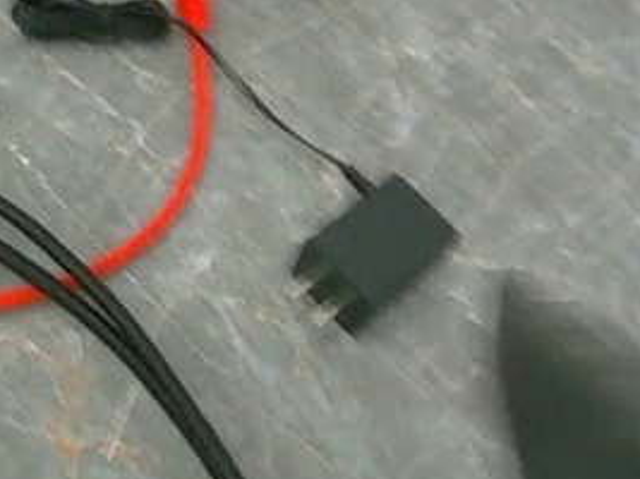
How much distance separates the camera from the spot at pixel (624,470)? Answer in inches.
3.9 inches.
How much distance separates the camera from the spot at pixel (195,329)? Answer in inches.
14.1 inches.
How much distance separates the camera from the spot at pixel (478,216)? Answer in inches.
16.4 inches.
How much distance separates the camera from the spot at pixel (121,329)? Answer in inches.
13.6 inches.
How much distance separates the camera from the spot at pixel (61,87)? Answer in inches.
15.6 inches.
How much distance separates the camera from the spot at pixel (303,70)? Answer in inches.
17.0 inches.
